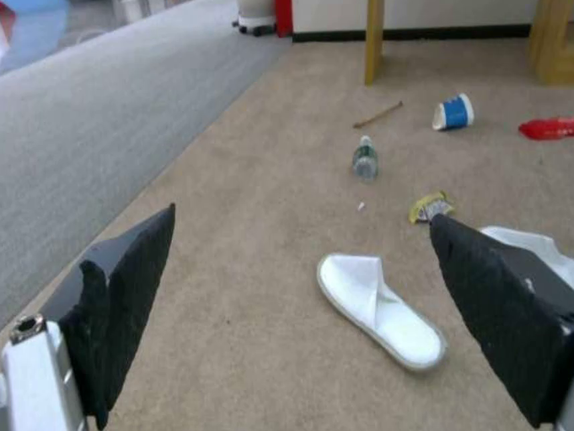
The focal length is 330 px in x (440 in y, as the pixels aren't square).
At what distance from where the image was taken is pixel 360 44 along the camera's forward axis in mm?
1864

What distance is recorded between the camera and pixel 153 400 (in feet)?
1.72

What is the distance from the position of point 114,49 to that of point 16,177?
1710 millimetres

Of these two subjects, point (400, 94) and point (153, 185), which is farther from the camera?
point (400, 94)

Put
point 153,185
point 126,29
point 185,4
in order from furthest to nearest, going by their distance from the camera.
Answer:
point 185,4 → point 126,29 → point 153,185

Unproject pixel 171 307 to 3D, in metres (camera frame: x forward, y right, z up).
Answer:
(0.660, -0.239, -0.142)

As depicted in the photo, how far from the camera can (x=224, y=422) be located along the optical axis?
19.39 inches

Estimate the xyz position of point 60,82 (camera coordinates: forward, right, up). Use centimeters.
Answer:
(205.0, -146.4, 64.5)

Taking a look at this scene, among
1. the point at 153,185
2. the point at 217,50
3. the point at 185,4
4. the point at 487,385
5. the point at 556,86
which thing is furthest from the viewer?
the point at 185,4

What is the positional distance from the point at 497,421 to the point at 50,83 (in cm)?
260.9

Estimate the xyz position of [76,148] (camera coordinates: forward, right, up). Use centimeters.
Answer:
(129.1, -85.9, 20.5)

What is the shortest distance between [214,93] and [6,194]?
87.7 centimetres

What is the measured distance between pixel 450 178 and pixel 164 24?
10.283ft

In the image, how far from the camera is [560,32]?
114.5 centimetres

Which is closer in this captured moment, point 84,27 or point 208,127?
point 208,127

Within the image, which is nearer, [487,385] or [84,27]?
[487,385]

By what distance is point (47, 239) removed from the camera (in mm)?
873

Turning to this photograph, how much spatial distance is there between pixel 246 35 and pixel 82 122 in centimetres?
128.5

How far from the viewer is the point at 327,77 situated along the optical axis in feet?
5.07

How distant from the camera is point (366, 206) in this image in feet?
2.72

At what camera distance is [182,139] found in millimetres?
1236

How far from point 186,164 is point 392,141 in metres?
0.68

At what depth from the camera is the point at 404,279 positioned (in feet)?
2.14
